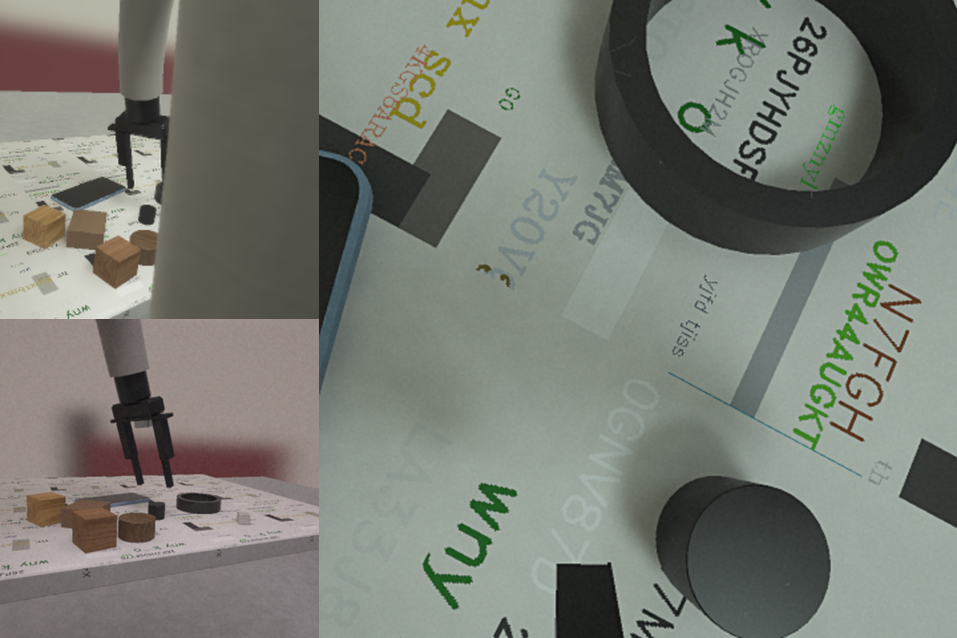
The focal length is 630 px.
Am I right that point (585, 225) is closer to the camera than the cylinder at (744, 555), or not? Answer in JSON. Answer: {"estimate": false}
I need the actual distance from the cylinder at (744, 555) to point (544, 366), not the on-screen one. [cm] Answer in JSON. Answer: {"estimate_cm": 6.5}
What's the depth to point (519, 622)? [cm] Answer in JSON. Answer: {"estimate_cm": 14.9}
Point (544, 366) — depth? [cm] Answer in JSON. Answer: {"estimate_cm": 16.1}
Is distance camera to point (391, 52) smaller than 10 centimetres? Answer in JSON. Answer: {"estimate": false}
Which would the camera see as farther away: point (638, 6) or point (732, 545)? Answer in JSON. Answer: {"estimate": "point (638, 6)"}
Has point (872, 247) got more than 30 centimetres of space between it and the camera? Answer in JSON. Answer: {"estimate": false}
